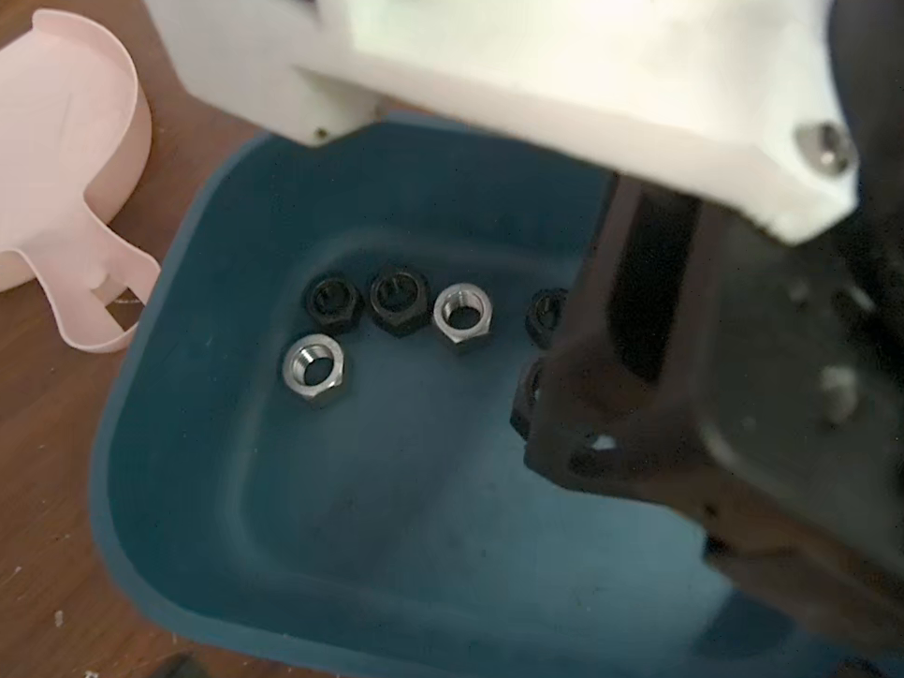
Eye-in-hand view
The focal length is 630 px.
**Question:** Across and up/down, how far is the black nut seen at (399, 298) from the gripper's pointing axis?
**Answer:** Shift 4.5cm left and 2.4cm down.

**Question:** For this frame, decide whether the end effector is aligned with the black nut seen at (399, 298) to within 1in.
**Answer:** no

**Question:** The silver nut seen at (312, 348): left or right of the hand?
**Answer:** Left, I think.

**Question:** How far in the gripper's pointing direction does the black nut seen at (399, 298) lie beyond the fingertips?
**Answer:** The black nut seen at (399, 298) is 17.1cm ahead.

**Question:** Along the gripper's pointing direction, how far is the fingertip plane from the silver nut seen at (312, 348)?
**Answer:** 15.5cm forward.

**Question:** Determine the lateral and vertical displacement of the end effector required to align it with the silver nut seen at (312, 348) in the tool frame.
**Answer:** You'd move 7.8cm left and 3.7cm down.

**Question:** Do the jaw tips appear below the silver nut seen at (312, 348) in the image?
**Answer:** Yes.

